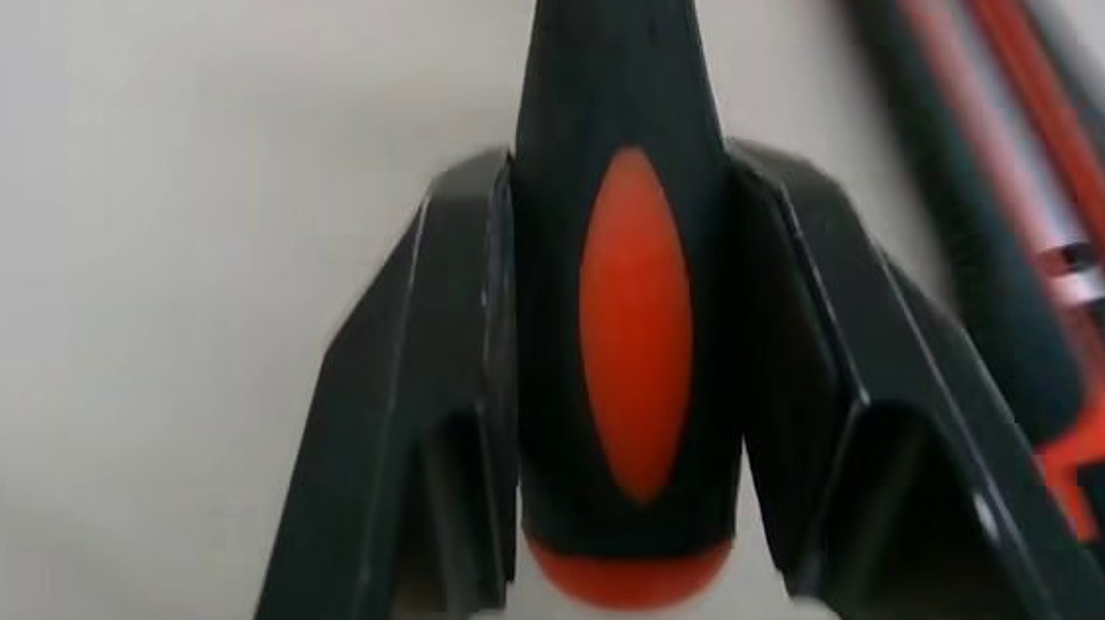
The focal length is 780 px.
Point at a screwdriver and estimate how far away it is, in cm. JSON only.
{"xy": [619, 168], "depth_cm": 7.6}
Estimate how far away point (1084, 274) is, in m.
0.14
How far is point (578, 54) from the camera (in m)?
0.08
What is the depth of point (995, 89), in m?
0.15
